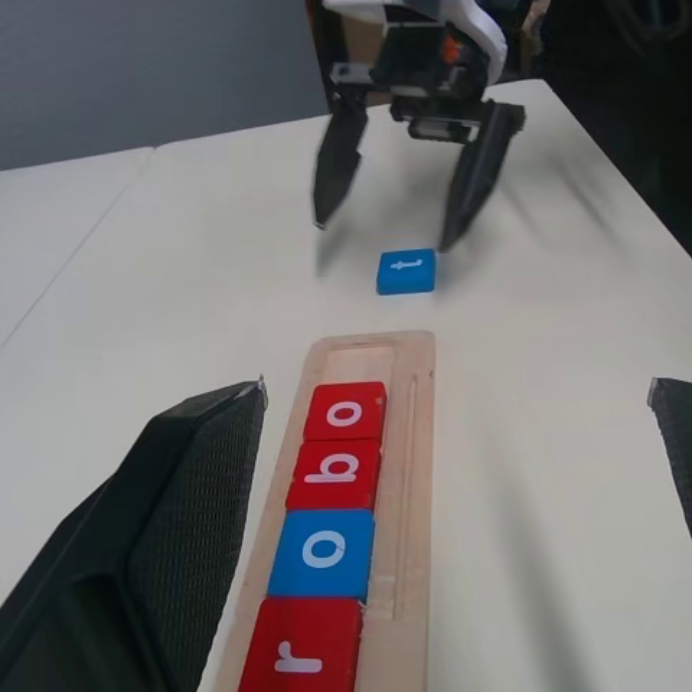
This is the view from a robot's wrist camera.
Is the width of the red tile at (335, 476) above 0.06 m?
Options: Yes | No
No
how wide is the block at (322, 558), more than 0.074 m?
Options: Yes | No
No
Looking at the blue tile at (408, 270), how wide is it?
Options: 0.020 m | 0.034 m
0.034 m
